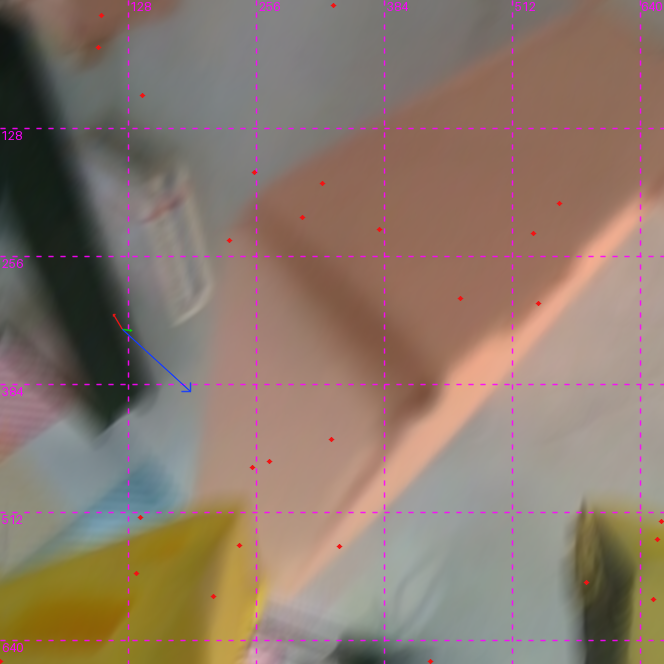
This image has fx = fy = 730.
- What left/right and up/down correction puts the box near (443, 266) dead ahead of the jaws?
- 0.2 inches to the right, then 0.9 inches up.
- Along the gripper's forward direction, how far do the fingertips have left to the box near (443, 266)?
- 1.2 inches.
